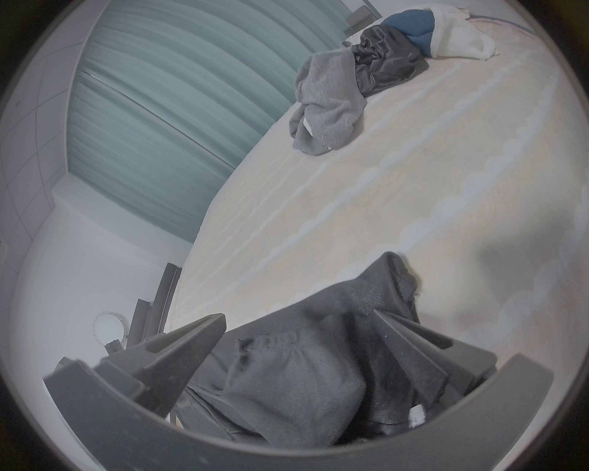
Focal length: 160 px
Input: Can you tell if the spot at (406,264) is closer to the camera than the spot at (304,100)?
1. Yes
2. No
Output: 1
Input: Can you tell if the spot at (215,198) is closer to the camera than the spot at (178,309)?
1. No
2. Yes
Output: 1
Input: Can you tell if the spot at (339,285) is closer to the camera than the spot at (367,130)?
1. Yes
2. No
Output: 1
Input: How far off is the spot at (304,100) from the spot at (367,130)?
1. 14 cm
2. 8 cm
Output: 1
